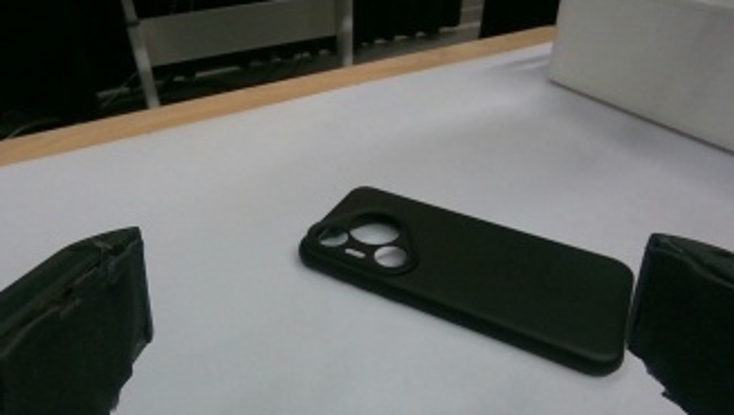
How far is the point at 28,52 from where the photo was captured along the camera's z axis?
1.48 metres

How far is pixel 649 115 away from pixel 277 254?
333mm

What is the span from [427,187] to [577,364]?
15.5 cm

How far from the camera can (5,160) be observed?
15.06 inches

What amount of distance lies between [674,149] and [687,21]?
9.1cm

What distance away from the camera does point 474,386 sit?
0.21m

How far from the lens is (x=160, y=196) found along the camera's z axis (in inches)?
12.41

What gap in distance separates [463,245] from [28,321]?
9.02 inches

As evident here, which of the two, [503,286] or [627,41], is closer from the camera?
[503,286]

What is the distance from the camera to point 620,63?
16.54 inches

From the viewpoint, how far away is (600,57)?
1.420 ft

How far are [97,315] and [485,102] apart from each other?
421 millimetres

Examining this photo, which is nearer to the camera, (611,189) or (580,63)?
(611,189)

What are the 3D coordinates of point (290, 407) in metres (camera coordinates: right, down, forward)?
(-0.031, 0.082, 0.195)

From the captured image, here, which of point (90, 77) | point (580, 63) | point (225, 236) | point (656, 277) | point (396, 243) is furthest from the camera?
point (90, 77)

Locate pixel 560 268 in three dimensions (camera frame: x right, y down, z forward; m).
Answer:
(0.098, 0.031, 0.253)

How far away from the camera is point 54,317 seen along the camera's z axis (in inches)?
2.39

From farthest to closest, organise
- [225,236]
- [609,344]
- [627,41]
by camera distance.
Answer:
[627,41] → [225,236] → [609,344]

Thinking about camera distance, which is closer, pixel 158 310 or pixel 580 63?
pixel 158 310

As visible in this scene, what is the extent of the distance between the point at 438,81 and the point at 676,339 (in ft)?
1.41

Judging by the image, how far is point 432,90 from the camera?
467mm

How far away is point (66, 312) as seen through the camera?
0.06 m

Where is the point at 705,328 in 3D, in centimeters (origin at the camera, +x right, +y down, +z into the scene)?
(5.3, 1.9, 7.8)
